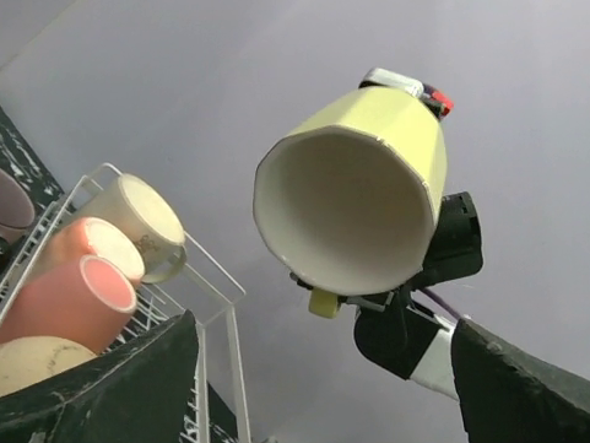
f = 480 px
**Question:** Relative to the tan mug at (130, 204), is the camera's pointing error a leftward one?
**Answer:** No

**Question:** If the pink mug at (81, 302) were pushed sideways toward the image's nearest edge, would it go left or right?
**Answer:** Left

**Question:** If you swept your eyes up from the bottom edge of the picture, which of the tan mug at (130, 204) or the pink mug at (81, 302) would you come to first?
**Answer:** The pink mug

**Question:** If the photo were flipped upside down, which of the tan mug at (130, 204) or the pink mug at (81, 302) would end up nearer the bottom edge?
**Answer:** The tan mug

